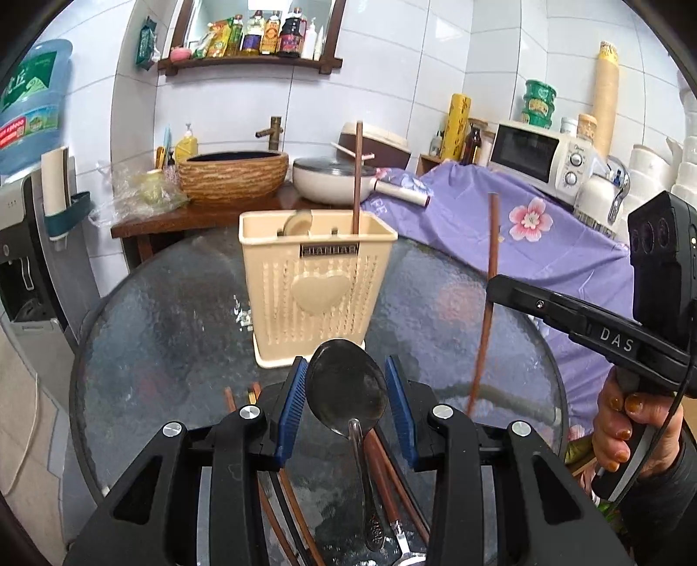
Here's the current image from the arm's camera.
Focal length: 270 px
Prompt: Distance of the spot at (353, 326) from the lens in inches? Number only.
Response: 11.7

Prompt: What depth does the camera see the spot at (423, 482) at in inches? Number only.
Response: 7.6

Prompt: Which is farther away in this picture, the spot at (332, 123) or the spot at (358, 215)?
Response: spot at (332, 123)

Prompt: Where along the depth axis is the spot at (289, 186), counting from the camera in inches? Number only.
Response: 38.4

